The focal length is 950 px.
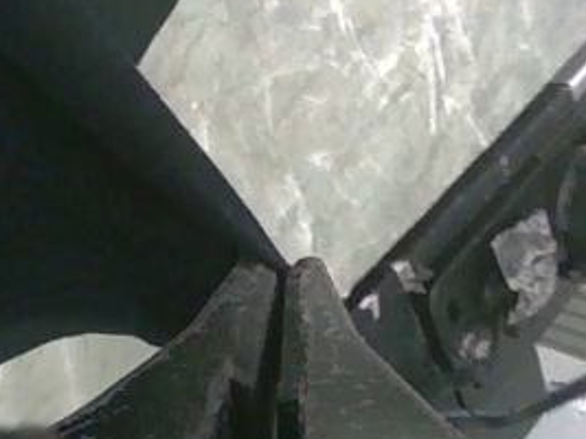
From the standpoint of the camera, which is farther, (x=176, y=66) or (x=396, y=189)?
(x=396, y=189)

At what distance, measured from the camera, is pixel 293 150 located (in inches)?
11.48

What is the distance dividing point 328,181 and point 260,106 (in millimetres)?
40

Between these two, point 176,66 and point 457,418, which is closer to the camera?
point 176,66

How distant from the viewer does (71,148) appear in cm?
22.8

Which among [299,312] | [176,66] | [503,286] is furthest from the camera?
[503,286]

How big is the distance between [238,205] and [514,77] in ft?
0.51

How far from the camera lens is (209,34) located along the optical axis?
262 millimetres

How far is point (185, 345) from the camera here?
0.341ft

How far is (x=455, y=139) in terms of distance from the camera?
345 millimetres

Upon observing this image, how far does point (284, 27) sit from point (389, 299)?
0.11 m

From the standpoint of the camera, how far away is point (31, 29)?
211mm

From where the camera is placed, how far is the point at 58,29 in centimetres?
21.2

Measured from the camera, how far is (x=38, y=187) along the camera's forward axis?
0.739 ft

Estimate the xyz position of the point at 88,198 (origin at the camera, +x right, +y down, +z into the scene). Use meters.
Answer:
(-0.049, -0.005, 0.233)

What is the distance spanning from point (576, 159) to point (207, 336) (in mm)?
296

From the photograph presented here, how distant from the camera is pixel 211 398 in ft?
0.29

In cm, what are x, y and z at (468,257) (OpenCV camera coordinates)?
(6.5, 1.4, 34.9)

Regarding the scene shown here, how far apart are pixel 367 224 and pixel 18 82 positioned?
141 millimetres

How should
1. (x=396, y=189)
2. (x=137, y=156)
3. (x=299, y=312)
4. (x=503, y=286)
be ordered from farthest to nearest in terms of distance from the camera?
(x=503, y=286) → (x=396, y=189) → (x=137, y=156) → (x=299, y=312)

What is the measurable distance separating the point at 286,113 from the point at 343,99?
0.03 metres

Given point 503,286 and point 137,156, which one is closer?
point 137,156

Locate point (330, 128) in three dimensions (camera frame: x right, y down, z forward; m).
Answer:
(0.012, -0.029, 0.300)
